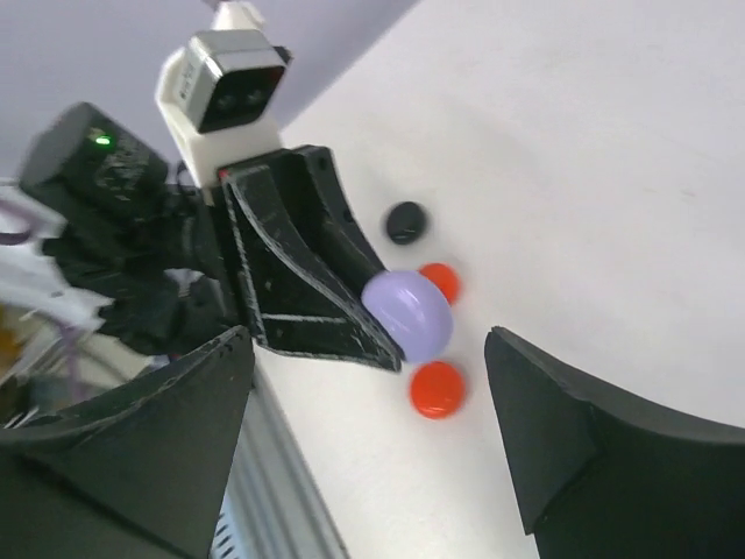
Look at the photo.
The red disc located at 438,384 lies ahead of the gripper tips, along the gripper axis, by 10 cm.
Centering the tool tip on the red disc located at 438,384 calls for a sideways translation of 6 cm right.
